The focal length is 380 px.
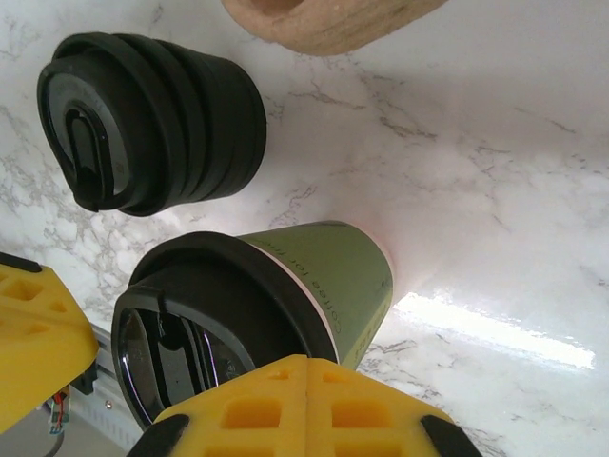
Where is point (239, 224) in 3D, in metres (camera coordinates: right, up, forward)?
(-0.044, 0.005, 0.252)

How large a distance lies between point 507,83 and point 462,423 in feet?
0.56

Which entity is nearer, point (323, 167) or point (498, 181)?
point (498, 181)

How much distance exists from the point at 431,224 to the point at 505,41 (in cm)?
8.5

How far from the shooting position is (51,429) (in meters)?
0.42

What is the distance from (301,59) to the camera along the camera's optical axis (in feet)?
0.67

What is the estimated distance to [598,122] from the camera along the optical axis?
0.15 metres

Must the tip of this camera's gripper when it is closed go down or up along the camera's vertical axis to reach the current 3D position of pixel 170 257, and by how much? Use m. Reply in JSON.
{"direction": "up", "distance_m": 0.027}

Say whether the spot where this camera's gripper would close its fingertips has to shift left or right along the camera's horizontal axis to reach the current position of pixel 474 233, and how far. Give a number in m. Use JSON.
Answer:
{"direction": "right", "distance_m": 0.080}

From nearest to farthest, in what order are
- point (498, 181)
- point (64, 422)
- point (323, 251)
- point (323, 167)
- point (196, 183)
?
point (323, 251) → point (498, 181) → point (196, 183) → point (323, 167) → point (64, 422)

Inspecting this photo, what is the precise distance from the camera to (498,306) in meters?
0.18

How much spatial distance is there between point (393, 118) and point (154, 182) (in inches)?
4.71

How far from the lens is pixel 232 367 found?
0.10 metres

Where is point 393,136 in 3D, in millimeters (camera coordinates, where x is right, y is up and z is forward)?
(45, 48, 188)

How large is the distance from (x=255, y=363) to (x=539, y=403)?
0.16 m

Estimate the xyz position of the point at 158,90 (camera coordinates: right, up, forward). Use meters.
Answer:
(-0.063, 0.061, 0.162)

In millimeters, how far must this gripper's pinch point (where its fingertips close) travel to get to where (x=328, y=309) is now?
29

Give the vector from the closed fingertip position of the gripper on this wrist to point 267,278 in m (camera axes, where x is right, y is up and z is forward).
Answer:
(-0.011, 0.022, 0.016)

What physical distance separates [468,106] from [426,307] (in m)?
0.10

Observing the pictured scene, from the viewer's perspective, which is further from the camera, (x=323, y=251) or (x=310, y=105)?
(x=310, y=105)

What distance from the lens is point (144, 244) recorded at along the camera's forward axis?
1.012ft

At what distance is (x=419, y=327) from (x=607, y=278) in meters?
0.09

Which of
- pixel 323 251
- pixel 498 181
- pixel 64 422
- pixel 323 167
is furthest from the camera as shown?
pixel 64 422

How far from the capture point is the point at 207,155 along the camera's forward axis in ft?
0.62

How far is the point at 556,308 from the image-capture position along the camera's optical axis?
0.548 ft

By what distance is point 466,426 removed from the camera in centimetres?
19.9

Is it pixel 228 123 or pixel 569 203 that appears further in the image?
pixel 228 123
